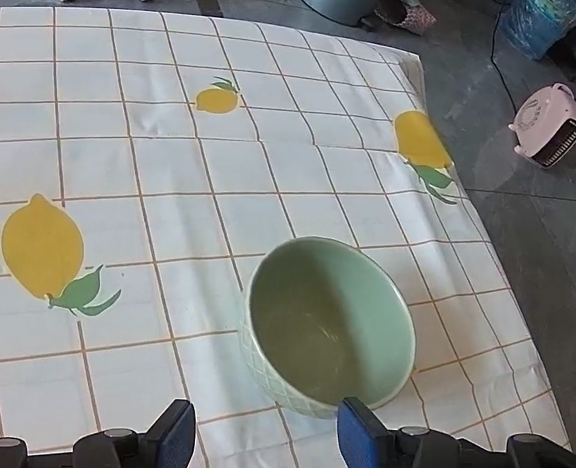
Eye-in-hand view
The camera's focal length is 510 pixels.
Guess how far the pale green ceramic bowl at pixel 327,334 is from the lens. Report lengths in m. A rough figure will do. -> around 0.30 m
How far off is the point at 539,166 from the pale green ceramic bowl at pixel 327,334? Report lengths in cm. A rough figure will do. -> around 144 cm
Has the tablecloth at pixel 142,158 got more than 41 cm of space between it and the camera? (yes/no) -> no
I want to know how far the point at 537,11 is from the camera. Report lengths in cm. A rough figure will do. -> around 193 cm
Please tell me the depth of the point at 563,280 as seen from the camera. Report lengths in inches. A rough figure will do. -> around 47 in
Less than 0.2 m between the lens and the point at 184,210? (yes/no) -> no
